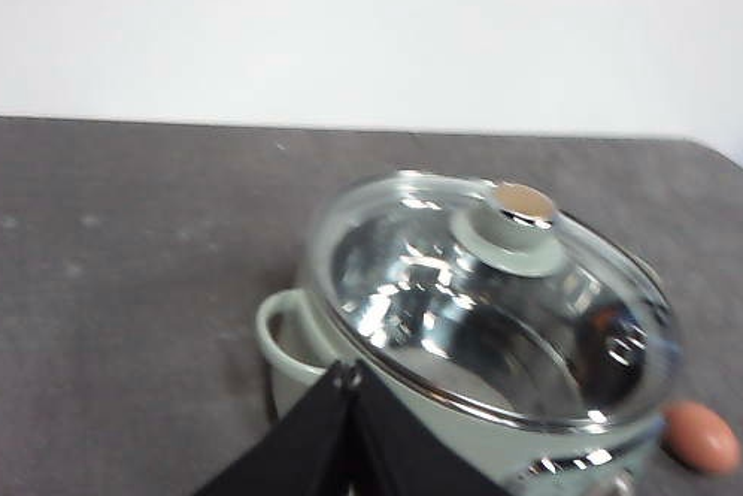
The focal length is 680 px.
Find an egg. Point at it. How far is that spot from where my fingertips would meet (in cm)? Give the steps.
Where the fingertips would meet: at (347, 382), depth ≈ 13.3 cm
Egg: at (703, 436), depth ≈ 50.8 cm
Forward = object depth - fingertip depth = 50.8 - 13.3 = 37.5 cm
Right of the fingertips ≈ 26.5 cm
Down from the fingertips ≈ 11.6 cm
Distance = sqrt(forward^2 + right^2 + down^2) = sqrt(37.5^2 + 26.5^2 + 11.6^2) = 47.4 cm
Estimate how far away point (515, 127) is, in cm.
100.8
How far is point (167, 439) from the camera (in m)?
0.44
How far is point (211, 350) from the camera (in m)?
0.51
